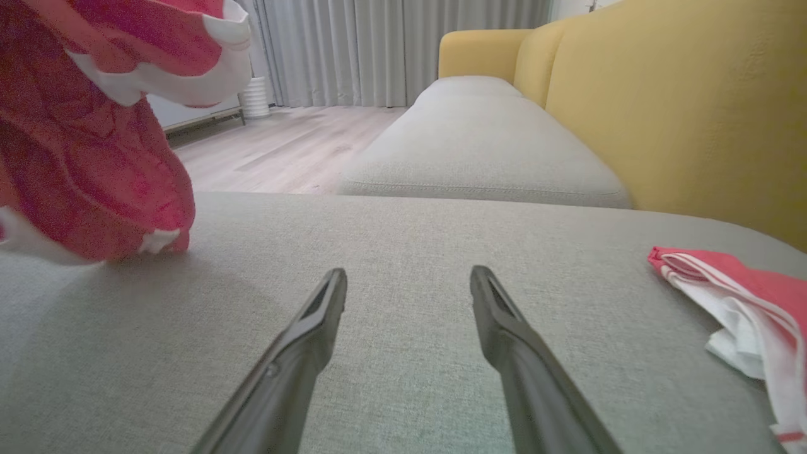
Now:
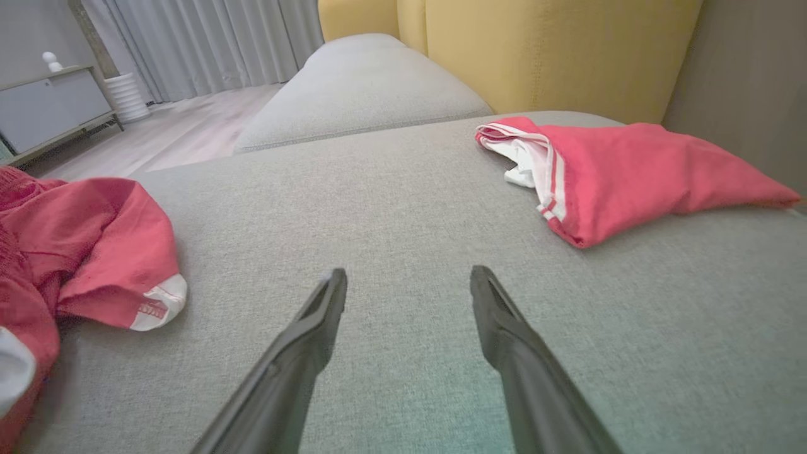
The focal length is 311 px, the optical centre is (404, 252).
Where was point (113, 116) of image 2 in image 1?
[239, 111]
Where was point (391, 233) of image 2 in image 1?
hidden
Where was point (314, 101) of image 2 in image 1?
[430, 146]
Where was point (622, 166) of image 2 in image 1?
out of view
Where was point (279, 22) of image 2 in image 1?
[400, 52]
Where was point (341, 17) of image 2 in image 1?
[458, 55]
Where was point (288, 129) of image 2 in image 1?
[399, 172]
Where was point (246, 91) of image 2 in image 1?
[356, 109]
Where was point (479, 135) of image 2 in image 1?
[660, 261]
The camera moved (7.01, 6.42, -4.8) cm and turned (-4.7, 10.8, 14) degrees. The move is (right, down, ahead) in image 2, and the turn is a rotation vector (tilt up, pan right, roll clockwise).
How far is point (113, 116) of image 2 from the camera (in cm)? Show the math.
Same point in image 1: (239, 111)
Lens distortion: too large to triangulate
Depth ≈ 241.4 cm
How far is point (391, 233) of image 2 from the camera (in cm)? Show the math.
Same point in image 1: hidden, so can't triangulate
Depth ≈ 23.0 cm
